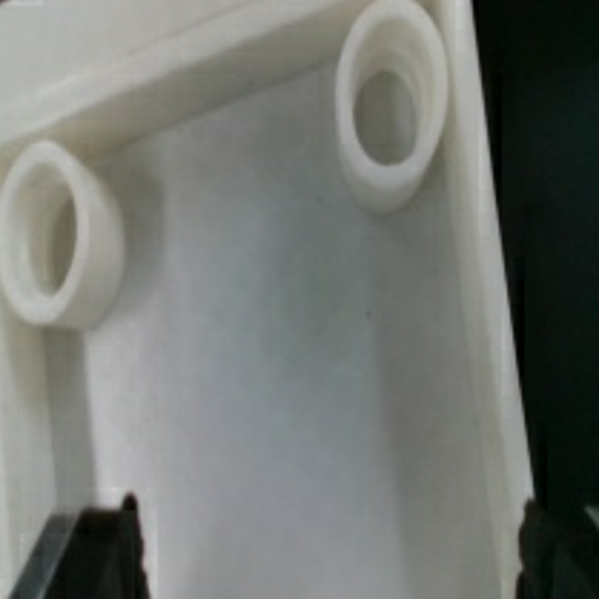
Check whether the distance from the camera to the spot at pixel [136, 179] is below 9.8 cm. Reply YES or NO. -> NO
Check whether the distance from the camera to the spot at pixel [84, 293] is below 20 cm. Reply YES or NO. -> YES
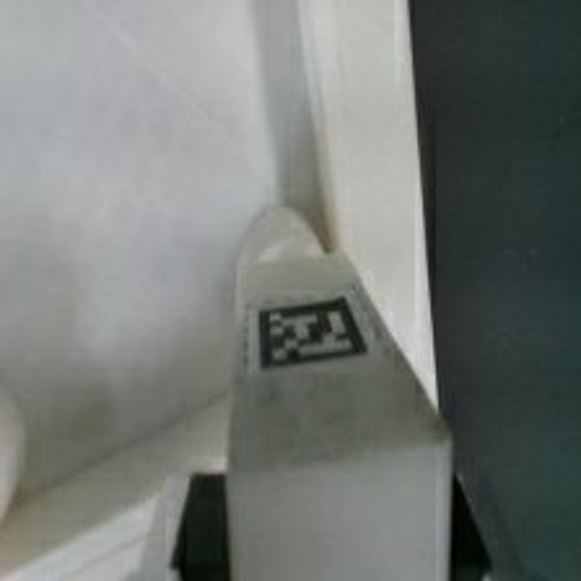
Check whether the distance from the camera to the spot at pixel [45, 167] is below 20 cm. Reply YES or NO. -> YES
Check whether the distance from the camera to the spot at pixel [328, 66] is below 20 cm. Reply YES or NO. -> YES
